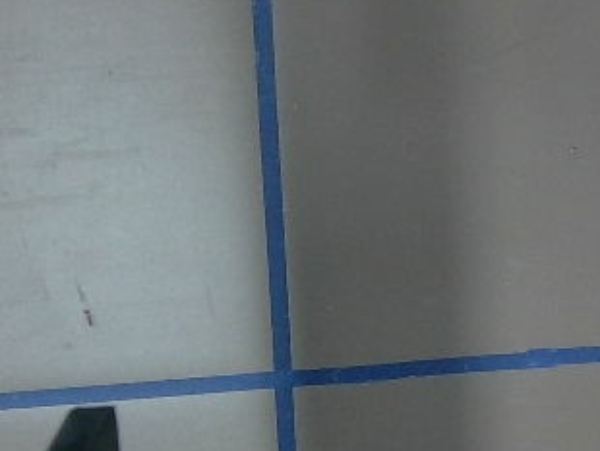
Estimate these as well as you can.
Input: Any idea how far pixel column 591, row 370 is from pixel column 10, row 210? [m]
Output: Close to 0.329 m.
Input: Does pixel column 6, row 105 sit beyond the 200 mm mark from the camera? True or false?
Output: true
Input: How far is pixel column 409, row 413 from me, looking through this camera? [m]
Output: Pixel column 409, row 413 sits about 0.513 m away.
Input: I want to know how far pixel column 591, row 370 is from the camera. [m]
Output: Its depth is about 0.511 m.
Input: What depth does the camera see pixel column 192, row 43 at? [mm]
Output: Depth: 453 mm.
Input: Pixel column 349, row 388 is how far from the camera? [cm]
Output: Its depth is about 50.7 cm.
